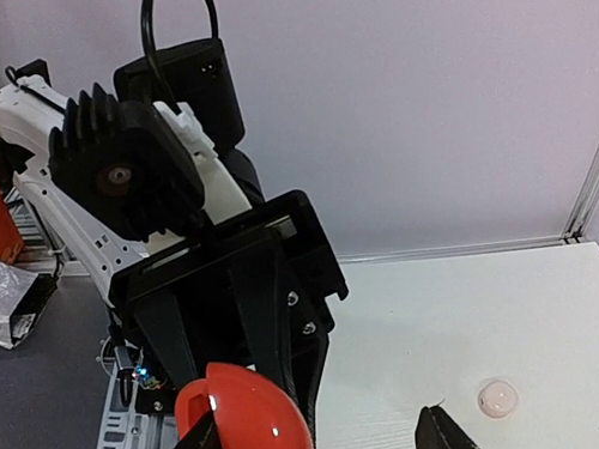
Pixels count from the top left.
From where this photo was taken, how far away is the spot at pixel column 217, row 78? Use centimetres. 20.6 centimetres.
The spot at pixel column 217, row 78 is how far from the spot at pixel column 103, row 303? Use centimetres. 53.6 centimetres.
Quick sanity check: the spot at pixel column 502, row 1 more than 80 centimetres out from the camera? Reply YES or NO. NO.
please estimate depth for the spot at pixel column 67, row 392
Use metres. 0.490 metres.
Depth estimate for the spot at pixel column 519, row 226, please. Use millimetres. 729 millimetres.
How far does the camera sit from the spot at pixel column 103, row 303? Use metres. 0.614 metres.
